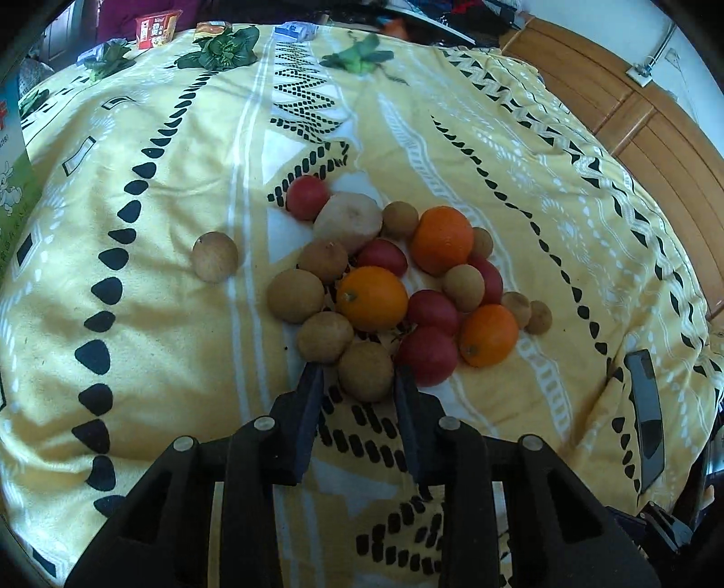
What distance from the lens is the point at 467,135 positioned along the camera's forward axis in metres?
0.29

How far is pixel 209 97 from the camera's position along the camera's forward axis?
177 millimetres

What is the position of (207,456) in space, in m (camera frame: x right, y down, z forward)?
(-0.045, 0.046, 0.063)

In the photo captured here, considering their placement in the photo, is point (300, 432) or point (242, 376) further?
point (242, 376)

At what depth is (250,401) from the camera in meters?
0.10

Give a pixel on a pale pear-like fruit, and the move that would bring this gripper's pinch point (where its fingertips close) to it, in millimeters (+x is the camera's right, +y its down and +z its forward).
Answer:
(347, 222), offset (-7, -77, 13)

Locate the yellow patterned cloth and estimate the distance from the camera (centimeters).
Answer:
(180, 225), 12.5 centimeters

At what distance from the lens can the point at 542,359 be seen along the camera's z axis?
150mm

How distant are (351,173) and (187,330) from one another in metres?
0.14

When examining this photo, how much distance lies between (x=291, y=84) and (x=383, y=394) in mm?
354

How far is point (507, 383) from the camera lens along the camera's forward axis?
5.50 inches

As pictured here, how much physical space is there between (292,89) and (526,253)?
0.31 metres

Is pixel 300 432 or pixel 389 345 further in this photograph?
pixel 389 345

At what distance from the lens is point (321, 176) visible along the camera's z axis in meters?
0.17

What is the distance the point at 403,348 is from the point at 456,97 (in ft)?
1.95

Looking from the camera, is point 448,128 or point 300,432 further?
point 448,128

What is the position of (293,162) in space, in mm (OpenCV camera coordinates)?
(-45, -92, 164)

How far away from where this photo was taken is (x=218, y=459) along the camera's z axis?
0.208ft

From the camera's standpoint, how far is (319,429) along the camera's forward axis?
10.0cm

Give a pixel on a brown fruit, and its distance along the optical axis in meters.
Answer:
(365, 370), 0.109 meters
